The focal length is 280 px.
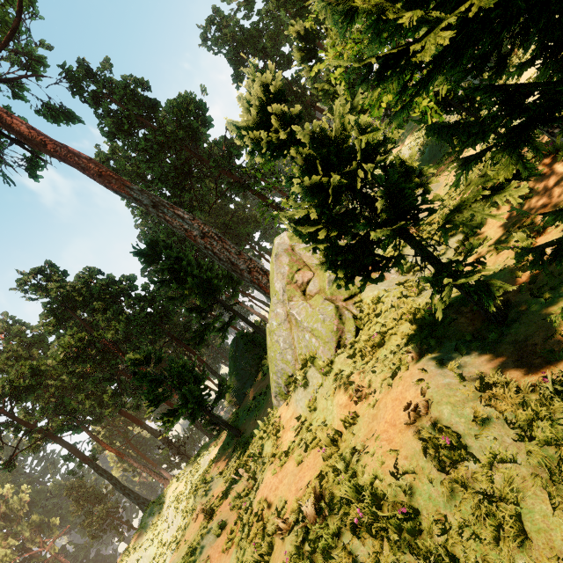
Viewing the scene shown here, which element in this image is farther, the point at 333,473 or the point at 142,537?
the point at 142,537

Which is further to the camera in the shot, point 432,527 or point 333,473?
point 333,473

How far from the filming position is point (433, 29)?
1825mm

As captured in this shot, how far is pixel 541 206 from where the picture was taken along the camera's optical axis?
23.5 feet

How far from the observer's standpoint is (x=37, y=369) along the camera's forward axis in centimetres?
2997

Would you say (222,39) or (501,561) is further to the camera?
(222,39)

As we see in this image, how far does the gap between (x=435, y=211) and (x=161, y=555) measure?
107 feet

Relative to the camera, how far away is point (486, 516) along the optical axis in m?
3.23

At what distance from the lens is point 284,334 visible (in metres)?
11.4

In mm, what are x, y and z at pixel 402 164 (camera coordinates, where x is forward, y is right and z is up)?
(5453, 2343, 2275)

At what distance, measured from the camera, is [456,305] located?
654cm

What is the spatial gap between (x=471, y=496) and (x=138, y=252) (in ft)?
82.5

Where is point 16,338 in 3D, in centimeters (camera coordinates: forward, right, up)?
(4975, -4687, -1003)

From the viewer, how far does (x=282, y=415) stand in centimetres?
1020

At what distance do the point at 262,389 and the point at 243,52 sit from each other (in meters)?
49.8

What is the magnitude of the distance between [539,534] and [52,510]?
105 meters

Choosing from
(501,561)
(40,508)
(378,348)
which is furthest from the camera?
(40,508)

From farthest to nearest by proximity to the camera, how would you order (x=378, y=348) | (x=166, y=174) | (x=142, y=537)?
(x=142, y=537), (x=166, y=174), (x=378, y=348)

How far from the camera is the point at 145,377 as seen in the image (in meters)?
17.7

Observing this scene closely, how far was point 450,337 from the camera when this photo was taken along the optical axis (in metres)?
5.88

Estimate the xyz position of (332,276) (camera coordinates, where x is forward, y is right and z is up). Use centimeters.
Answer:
(1084, 195, 19)

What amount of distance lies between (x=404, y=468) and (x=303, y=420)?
479 cm

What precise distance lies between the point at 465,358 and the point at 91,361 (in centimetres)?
3625
